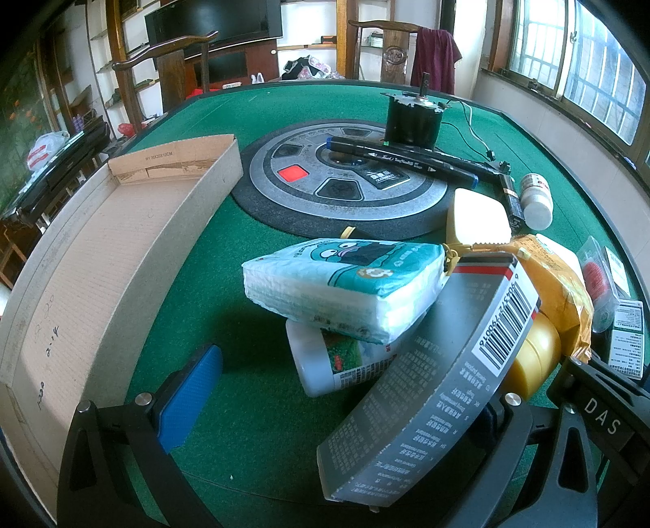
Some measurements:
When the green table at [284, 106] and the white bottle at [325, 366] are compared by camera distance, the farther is the green table.
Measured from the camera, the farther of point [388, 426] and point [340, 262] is point [340, 262].
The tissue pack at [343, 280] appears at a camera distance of 7.2 cm.
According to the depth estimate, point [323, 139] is 23.9 cm from the camera.
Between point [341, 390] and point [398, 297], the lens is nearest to point [398, 297].
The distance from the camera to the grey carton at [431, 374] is 6.1 cm.
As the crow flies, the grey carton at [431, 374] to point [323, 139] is 24.9 cm.
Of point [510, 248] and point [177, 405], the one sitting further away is point [510, 248].
